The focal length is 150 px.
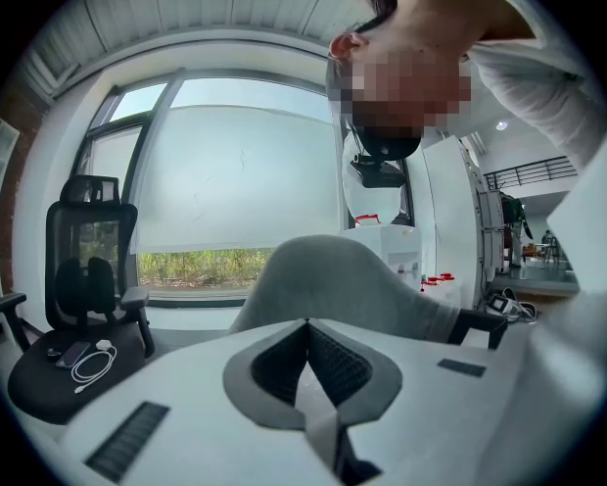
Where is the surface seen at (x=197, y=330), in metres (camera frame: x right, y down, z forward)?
(-0.484, 0.398, 0.522)

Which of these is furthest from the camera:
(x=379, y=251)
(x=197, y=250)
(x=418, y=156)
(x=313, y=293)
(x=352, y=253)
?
(x=418, y=156)

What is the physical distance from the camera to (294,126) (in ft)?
3.597

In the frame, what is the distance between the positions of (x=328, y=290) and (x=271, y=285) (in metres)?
0.123

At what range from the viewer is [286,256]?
300mm

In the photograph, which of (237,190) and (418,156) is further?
(418,156)

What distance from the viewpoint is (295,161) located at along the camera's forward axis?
1.090m

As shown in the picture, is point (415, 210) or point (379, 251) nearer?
point (379, 251)

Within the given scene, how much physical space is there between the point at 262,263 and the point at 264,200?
44.7cm

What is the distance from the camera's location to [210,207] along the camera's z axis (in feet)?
2.904

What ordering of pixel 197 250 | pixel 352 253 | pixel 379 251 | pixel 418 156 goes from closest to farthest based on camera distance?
pixel 352 253 → pixel 379 251 → pixel 197 250 → pixel 418 156

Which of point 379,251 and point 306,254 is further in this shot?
point 379,251

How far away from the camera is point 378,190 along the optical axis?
55.7cm

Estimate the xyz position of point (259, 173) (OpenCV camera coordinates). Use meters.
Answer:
(-0.319, -0.508, 1.001)

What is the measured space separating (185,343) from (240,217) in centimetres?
79.8

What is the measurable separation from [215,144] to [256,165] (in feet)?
1.190

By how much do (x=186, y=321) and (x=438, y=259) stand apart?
2.041 meters

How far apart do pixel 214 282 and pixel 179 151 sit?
1.019 meters

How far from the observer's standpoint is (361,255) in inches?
13.43

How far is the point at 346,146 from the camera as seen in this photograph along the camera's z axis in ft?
2.069

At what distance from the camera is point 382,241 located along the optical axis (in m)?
0.462

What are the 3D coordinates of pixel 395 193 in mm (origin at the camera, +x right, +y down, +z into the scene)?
(395, -215, 560)

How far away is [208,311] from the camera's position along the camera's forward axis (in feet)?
2.423
